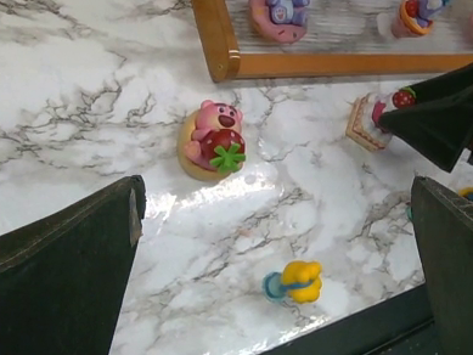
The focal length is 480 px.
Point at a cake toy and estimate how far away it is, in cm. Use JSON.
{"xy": [210, 145], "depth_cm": 35.3}
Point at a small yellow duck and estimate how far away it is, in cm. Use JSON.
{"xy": [299, 282], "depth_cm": 34.5}
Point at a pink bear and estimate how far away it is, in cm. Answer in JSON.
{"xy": [213, 116], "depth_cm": 37.2}
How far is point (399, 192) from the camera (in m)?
0.496
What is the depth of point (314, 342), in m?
0.389
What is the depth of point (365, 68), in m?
0.499
